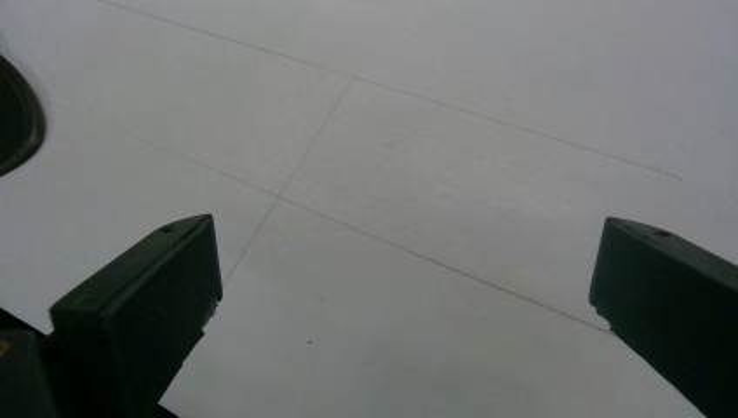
From where the picture was taken, the surface at x=507, y=138 is about 0.213m away.
From the camera's viewpoint, the farther of the surface at x=479, y=260 and the surface at x=305, y=108 is the surface at x=305, y=108.
For the surface at x=620, y=140 versus the surface at x=364, y=354, closer to the camera is the surface at x=364, y=354.
